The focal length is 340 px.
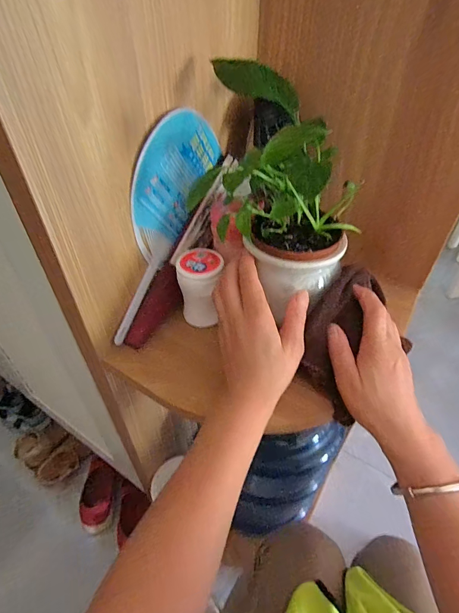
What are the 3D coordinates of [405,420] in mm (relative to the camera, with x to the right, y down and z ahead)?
(154, 100, 294)

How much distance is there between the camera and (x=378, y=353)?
314 mm

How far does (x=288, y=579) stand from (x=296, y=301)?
1.161 feet

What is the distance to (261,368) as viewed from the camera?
29.8 cm

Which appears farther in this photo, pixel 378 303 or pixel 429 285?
pixel 429 285

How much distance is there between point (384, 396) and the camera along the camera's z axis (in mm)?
301

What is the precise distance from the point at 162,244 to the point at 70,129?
6.21 inches

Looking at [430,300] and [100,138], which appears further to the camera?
[430,300]

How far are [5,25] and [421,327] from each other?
1349mm

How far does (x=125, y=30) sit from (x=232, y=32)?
0.157 m

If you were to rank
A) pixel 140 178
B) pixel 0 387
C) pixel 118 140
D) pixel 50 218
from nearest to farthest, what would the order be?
pixel 50 218 < pixel 118 140 < pixel 140 178 < pixel 0 387

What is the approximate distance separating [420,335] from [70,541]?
4.190 feet

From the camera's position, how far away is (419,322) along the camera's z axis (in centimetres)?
124.1

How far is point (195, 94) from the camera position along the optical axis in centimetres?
35.3

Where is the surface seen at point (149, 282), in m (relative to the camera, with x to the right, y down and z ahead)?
(-0.095, -0.028, 0.398)

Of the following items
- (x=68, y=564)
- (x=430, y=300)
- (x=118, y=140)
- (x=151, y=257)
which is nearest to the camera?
(x=118, y=140)

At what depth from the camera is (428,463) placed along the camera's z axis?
11.01 inches

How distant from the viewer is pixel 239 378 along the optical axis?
30.5 centimetres

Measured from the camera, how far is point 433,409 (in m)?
1.068

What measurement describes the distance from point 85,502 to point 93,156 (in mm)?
831

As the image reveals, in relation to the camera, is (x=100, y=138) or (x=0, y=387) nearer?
(x=100, y=138)

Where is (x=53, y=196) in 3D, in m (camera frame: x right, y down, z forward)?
(-0.137, -0.085, 0.261)

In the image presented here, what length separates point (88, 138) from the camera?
0.885ft
